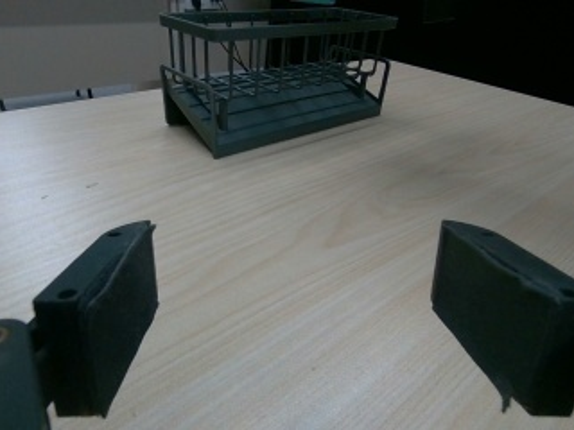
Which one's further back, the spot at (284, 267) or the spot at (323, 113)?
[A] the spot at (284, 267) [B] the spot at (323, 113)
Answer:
B
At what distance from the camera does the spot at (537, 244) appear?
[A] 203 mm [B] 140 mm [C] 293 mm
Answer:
C
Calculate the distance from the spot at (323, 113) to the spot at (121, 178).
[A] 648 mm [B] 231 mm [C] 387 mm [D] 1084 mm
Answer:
B
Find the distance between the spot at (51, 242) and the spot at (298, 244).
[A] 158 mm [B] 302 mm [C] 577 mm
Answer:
A
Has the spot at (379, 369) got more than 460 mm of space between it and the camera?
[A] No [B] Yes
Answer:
A
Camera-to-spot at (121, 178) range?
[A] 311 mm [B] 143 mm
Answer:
A
